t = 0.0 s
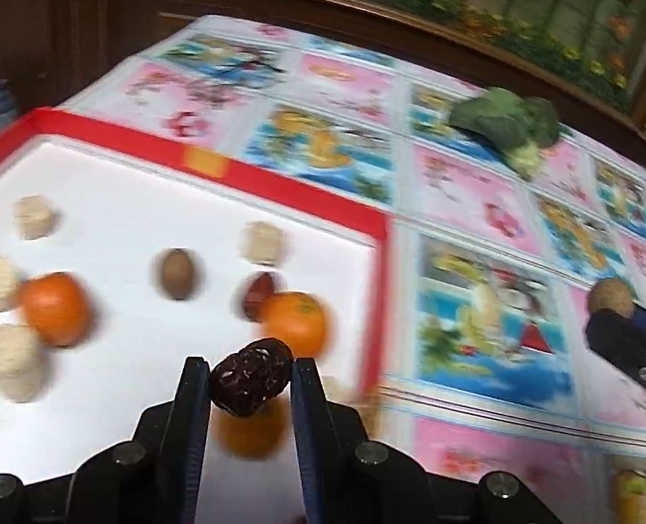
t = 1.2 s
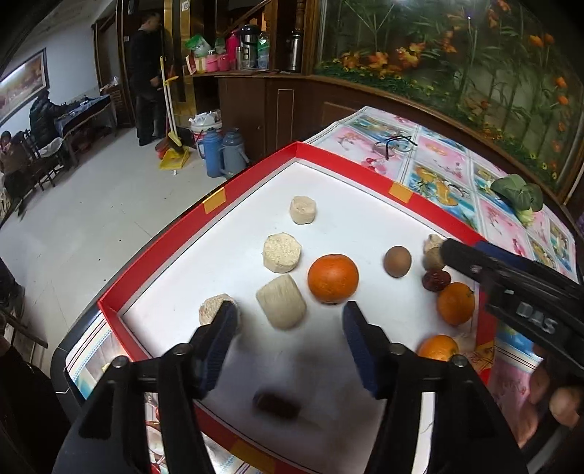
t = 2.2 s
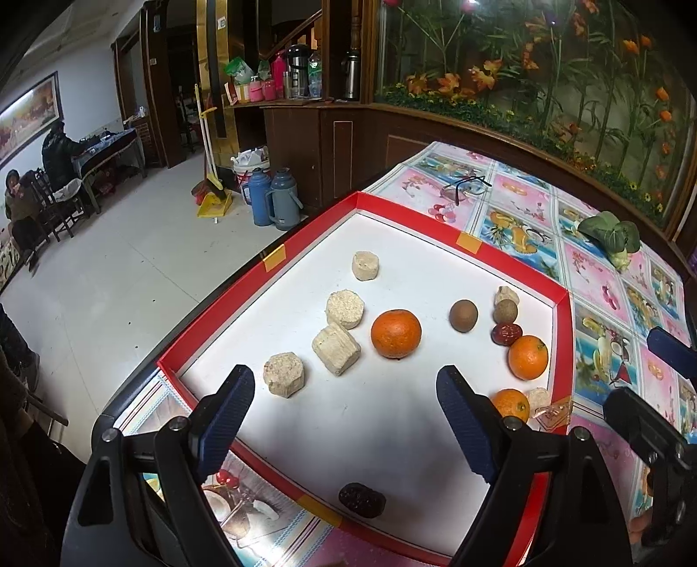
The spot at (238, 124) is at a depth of 59.0 in.
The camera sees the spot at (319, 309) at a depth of 8.1 in.
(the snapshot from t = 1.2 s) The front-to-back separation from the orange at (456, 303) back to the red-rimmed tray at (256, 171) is 3.0 in.
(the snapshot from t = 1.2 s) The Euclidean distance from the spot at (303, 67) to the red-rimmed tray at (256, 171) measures 50.5 in.
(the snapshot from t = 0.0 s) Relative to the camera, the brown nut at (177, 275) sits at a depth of 7.7 in.
